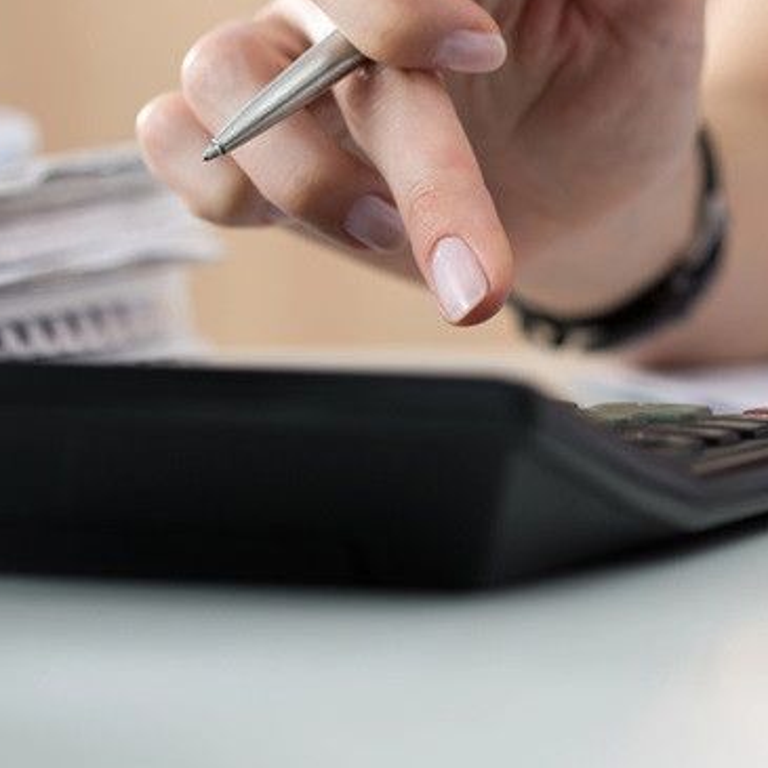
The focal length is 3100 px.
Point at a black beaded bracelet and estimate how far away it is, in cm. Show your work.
Position in the image: (655, 293)
Endpoints: (554, 348), (726, 213)
Apparent span = sqrt((726 - 554)^2 + (348 - 213)^2) = 219 px
Actual span: about 5.8 cm
Depth = focal length * actual span / apparent span = 3100 * 5.8 / 219 = 82.1 cm
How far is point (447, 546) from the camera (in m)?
0.511
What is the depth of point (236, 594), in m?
0.518
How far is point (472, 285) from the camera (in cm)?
58.7
